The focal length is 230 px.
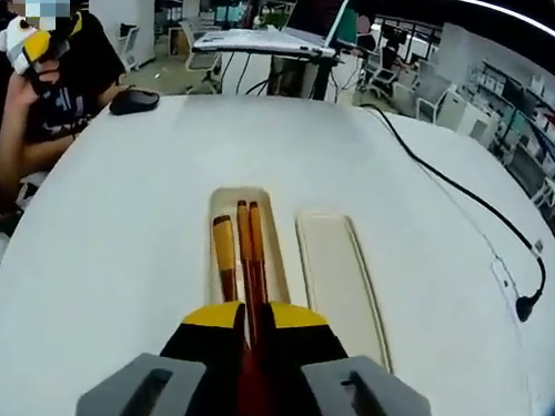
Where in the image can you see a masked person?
(59, 64)

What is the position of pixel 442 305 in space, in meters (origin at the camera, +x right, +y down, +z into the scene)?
(0.156, 0.092, 0.166)

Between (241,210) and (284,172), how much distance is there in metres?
0.089

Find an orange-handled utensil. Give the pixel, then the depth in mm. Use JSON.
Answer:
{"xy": [223, 253], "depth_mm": 167}

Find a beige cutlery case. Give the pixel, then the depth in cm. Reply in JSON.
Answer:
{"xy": [223, 199], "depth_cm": 20.9}

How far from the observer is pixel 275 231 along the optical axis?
7.24 inches

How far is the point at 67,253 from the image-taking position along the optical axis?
140 millimetres

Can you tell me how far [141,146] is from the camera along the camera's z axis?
26.2 centimetres

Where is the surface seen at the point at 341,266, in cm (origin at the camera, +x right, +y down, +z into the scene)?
(5.3, 4.9, 18.5)

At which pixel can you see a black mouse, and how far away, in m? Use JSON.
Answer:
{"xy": [133, 101], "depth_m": 0.321}

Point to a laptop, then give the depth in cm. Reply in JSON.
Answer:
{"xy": [320, 2], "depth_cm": 37.2}

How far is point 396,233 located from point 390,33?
4.865 meters

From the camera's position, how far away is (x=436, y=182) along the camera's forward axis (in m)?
0.317

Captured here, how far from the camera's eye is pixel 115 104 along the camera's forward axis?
1.034ft

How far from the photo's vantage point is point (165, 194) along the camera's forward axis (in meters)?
0.211

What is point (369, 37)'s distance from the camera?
5.885ft

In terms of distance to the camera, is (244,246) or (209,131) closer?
(244,246)

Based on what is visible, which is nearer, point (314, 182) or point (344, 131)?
point (314, 182)

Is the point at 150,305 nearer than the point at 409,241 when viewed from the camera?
Yes

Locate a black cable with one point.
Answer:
[466,190]

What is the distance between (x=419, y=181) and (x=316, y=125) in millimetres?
189

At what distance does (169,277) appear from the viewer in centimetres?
15.4

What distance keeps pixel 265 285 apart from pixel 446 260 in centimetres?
20.2
